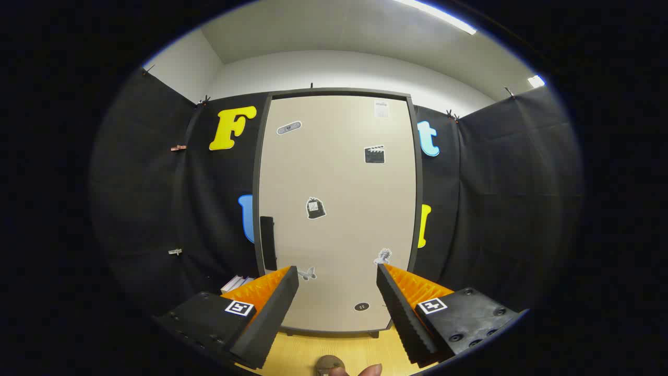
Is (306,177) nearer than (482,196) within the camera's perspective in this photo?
Yes

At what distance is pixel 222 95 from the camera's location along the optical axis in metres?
0.828

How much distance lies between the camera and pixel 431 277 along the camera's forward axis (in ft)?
2.797

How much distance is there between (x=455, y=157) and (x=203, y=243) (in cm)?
163.9

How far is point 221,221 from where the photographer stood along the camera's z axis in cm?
80.9

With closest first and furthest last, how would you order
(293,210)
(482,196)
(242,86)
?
(293,210) → (482,196) → (242,86)

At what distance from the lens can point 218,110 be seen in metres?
0.791

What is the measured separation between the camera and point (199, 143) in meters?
0.770

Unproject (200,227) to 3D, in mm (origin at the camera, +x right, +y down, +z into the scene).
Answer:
(-824, 228, 765)

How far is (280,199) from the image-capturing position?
38.4 centimetres

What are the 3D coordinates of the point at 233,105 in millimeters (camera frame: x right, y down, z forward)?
(-676, -662, 809)

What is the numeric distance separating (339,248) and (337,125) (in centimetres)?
33.6

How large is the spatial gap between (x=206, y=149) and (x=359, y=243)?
104.9 cm

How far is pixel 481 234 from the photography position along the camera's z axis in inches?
25.95

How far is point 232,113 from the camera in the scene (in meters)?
0.804

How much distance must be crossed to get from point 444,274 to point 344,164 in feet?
3.540

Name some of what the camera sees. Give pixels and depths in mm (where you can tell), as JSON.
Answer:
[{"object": "small pale sticker", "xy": [383, 256], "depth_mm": 382}, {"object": "small dark oval sticker", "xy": [361, 306]}, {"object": "clapperboard sticker", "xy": [374, 154]}, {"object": "white paper label", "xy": [381, 108]}, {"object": "dark bag-shaped sticker", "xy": [315, 209], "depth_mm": 384}, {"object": "pale butterfly sticker", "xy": [307, 273]}]

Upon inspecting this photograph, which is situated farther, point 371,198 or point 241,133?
point 241,133
